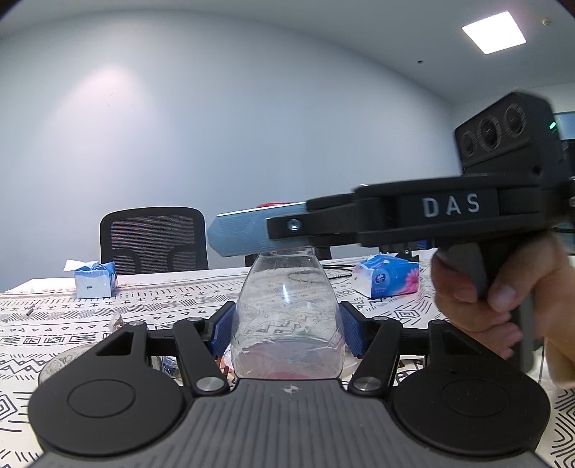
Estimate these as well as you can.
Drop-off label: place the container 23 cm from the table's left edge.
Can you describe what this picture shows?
A hand holds a black device marked "AS" near a clear, rounded container at a black gripper, with a black-and-white patterned table, an office chair and a pale wall behind.
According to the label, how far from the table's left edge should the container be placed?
The container should be placed 23 cm from the table's left edge.
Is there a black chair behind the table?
Yes, there is.
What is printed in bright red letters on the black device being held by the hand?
The letters on the black device are white rather than red, and they read "AS".
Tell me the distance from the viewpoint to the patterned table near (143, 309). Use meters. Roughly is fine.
0.50 m
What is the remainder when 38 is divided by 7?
The remainder is 3.
